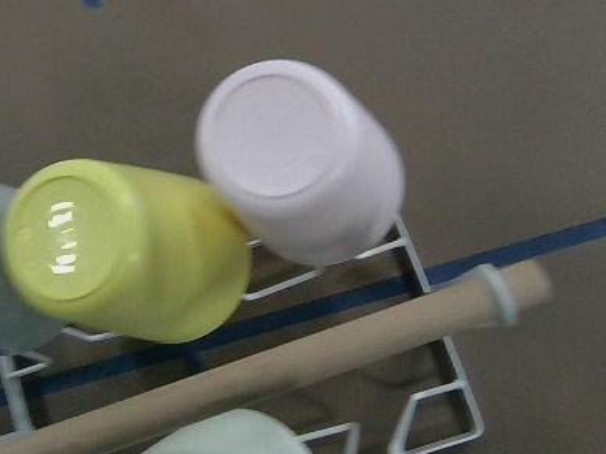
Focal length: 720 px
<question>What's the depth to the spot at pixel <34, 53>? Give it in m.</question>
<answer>0.420 metres</answer>
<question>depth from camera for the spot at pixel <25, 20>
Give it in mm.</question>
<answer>423 millimetres</answer>
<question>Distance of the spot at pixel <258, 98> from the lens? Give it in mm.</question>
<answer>249 millimetres</answer>
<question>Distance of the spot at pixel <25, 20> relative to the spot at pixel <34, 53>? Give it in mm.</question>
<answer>22 millimetres</answer>
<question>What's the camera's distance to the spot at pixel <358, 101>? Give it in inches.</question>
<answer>16.1 inches</answer>
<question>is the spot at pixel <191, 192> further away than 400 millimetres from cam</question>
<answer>nope</answer>
